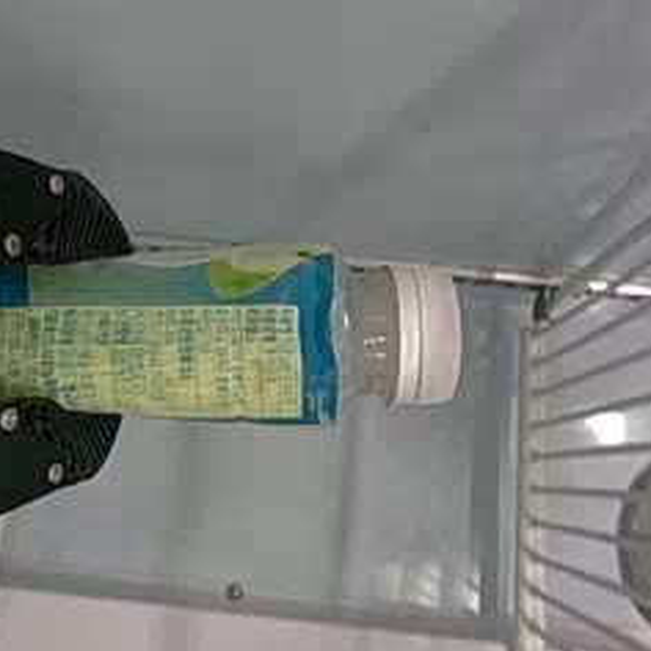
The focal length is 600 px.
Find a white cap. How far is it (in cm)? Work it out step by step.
Location: (428, 324)
Edge pixels: (427, 268), (427, 404)
Size in the image = 404 − 268 = 136 px
Real size ≈ 3.4 cm
Distance = focal length × real size ÷ size in the image = 600 × 3.4 ÷ 136 = 15.0 cm
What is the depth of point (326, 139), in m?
0.22
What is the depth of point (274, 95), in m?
0.20
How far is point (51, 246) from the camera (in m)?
0.15
